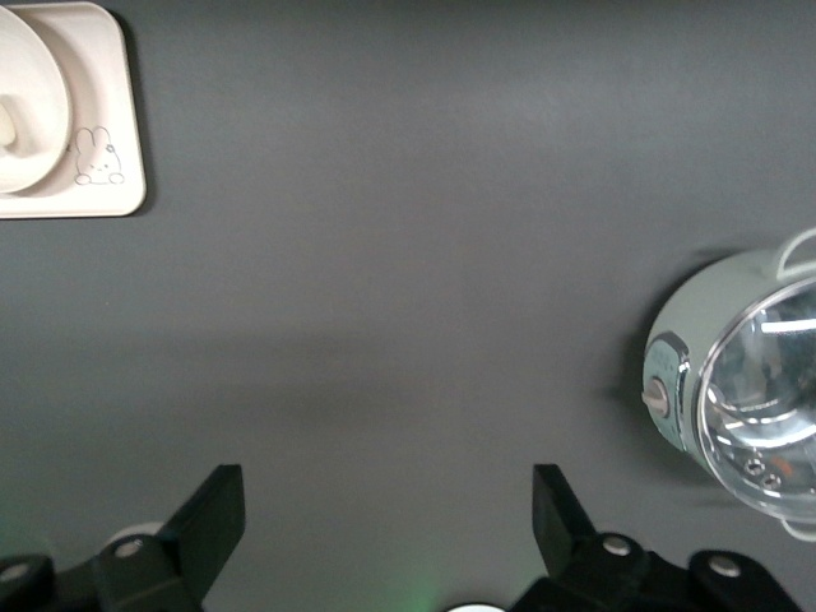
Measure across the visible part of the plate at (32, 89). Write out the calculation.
Physical size: about 16.0 cm
Opposite edges: (36, 33), (36, 182)
Size in the image = 182 - 33 = 149 px
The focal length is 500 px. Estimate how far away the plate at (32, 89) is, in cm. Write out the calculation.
Distance = focal length * physical size / size in the image = 500 * 16.0 / 149 = 53.7 cm
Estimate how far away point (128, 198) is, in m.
0.57
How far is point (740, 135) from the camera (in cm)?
51.3
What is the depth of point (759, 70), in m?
0.50
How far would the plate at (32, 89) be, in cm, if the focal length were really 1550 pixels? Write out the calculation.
Distance = focal length * physical size / size in the image = 1550 * 16.0 / 149 = 166.4 cm
